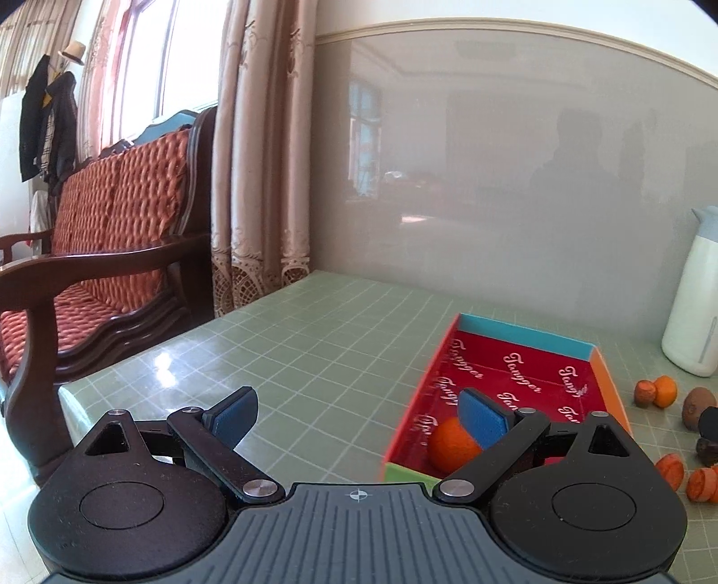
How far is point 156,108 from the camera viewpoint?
103.2 centimetres

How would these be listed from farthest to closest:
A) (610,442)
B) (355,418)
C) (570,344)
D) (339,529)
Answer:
1. (570,344)
2. (355,418)
3. (610,442)
4. (339,529)

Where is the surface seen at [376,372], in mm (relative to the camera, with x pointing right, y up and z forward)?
(19, -66, 348)

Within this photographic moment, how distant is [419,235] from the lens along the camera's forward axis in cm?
62.1

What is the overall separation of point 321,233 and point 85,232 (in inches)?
40.98

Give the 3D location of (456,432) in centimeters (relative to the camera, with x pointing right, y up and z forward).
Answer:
(6.7, -8.3, 21.0)

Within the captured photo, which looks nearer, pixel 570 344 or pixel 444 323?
pixel 570 344

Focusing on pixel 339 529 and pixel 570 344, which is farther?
pixel 570 344

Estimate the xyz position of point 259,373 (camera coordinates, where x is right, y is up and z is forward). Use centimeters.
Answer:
(-10.1, -6.5, 32.8)

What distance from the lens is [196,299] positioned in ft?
2.359

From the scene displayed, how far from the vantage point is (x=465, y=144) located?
1.737ft

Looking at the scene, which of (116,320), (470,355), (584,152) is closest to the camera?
(470,355)

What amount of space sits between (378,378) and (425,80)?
54.9 centimetres

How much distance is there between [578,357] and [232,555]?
1.236 feet

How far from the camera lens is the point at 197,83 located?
928 mm

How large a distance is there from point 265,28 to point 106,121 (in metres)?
1.404

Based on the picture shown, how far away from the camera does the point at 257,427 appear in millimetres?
254

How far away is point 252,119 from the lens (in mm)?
548

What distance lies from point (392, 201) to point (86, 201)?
1.277 metres

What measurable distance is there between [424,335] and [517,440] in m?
0.361

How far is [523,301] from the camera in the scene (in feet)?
1.840

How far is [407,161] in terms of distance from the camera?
23.18 inches

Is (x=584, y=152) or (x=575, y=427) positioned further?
(x=584, y=152)
